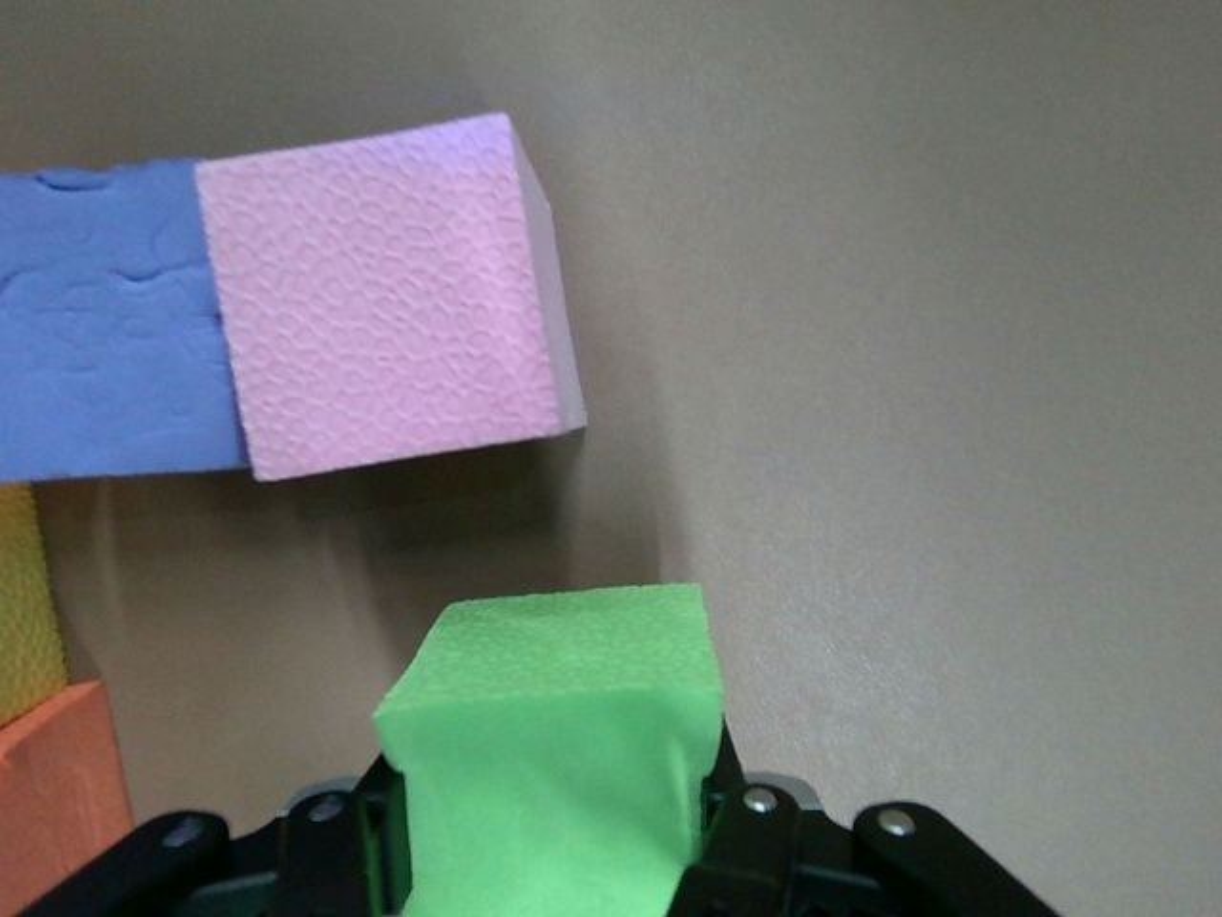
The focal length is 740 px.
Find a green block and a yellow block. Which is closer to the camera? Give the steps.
Green block: pixel (548, 726), depth: about 11.8 cm
Yellow block: pixel (31, 650), depth: about 19.0 cm
Depths: 11.8 < 19.0
Answer: green block
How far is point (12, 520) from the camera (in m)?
0.19
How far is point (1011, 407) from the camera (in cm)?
19.8
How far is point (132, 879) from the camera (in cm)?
9.6
